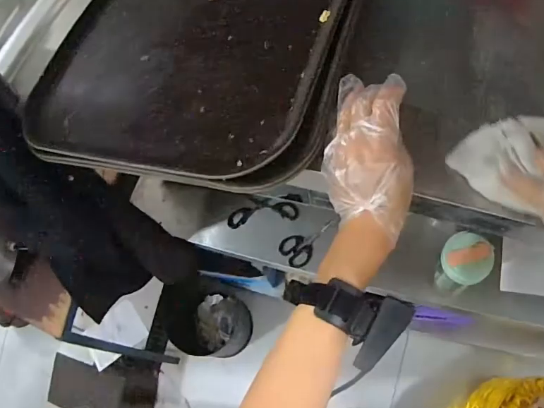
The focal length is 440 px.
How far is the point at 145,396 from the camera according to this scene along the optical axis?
1251mm

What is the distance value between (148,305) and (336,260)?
3.148 feet

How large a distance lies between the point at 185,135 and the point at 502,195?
311 millimetres

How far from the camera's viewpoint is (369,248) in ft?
1.173

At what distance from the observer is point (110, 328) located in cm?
121.8

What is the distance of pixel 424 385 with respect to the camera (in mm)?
1130

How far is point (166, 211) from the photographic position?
922 millimetres

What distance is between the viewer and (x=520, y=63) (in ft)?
1.413

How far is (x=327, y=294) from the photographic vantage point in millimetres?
346

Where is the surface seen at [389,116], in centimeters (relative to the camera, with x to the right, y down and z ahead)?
(10.0, -7.8, 36.2)

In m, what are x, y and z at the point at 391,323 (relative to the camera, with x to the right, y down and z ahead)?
(0.103, 0.105, 0.359)

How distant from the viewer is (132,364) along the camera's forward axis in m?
1.223

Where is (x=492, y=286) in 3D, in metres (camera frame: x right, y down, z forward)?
(0.432, 0.161, 0.764)

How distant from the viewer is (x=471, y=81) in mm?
428
